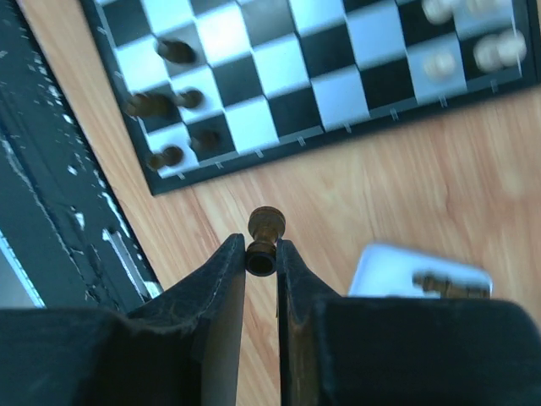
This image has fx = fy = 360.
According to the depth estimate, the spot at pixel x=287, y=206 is 0.288 meters from the camera.
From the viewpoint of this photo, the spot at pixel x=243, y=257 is 0.131 meters away.
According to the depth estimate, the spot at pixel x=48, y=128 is 0.303 meters from the camera.
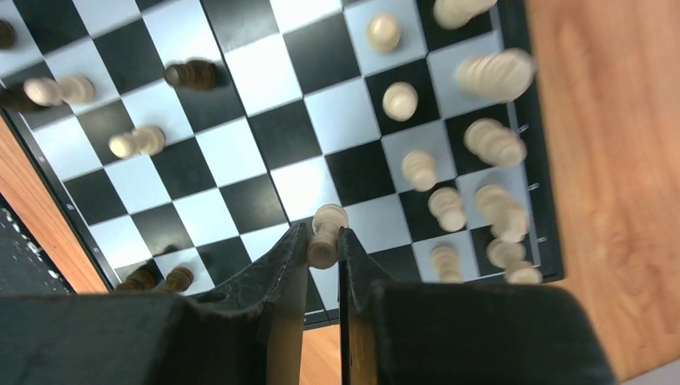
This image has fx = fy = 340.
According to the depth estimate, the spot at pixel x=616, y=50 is 0.167 meters from the camera.
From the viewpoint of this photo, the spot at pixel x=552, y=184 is 0.176 meters away.
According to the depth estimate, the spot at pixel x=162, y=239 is 0.214 meters from the camera.
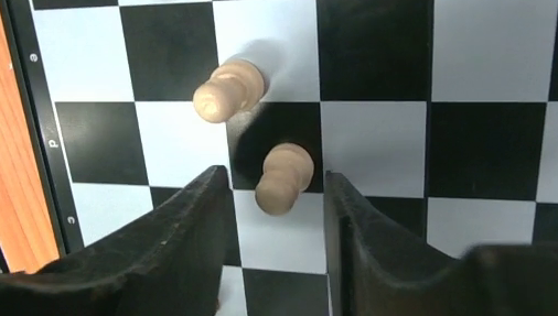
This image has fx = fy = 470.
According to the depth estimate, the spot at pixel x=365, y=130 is 0.145 meters from the camera.
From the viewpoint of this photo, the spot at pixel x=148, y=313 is 0.074 meters away.
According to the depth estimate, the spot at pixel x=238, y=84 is 0.136 meters from the camera.
